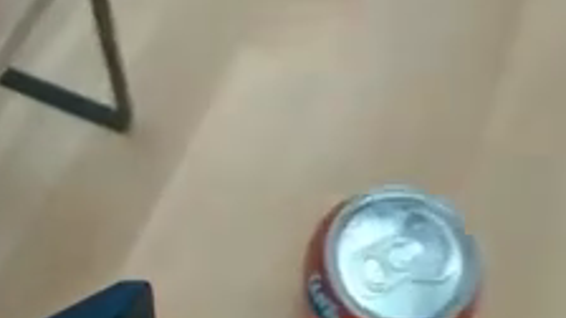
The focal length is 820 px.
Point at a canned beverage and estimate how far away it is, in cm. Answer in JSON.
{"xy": [390, 261], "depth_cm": 27.8}
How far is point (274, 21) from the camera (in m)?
0.464
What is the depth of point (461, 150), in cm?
44.6
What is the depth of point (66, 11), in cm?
44.8
